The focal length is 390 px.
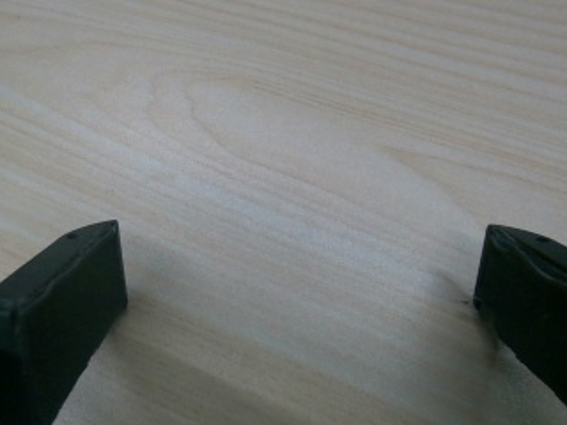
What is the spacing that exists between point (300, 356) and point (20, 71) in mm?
138

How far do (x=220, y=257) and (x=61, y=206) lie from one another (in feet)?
0.166

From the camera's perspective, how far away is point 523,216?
116mm

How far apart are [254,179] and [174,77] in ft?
0.171

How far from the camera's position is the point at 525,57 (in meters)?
0.147

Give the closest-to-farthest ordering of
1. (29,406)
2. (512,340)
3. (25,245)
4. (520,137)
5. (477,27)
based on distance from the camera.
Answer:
(29,406) < (512,340) < (25,245) < (520,137) < (477,27)

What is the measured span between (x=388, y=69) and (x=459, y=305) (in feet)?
0.282

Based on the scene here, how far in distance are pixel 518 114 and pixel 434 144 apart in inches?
1.33

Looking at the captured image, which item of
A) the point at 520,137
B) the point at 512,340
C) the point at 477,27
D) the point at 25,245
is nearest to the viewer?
the point at 512,340

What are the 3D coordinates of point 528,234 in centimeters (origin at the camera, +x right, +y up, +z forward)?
(5.0, -0.5, 8.1)

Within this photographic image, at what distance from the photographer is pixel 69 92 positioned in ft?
0.428

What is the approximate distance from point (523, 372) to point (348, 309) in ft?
0.145

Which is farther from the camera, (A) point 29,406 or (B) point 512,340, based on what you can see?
(B) point 512,340

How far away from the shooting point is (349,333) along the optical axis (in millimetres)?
98

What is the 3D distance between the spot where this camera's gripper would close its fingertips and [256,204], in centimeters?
1.5

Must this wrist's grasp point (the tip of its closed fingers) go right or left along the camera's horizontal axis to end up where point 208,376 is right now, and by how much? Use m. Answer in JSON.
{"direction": "left", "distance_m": 0.021}

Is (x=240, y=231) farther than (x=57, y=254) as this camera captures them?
Yes

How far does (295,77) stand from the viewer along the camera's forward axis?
0.138 m

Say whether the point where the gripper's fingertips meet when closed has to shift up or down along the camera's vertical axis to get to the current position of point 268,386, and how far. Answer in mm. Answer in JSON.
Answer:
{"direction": "down", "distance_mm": 35}

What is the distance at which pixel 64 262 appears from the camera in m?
0.064

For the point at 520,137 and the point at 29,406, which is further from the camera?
the point at 520,137

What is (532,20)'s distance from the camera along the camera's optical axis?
0.157 metres

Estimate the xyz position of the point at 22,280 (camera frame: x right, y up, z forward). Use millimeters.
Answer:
(-42, -11, 59)

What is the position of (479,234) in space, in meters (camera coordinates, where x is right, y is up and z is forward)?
(0.056, -0.006, 0.113)

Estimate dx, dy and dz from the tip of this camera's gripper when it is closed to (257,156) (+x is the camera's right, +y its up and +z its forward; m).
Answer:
(-0.012, 0.024, 0.009)

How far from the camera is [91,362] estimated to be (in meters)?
0.091

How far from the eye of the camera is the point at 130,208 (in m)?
0.111
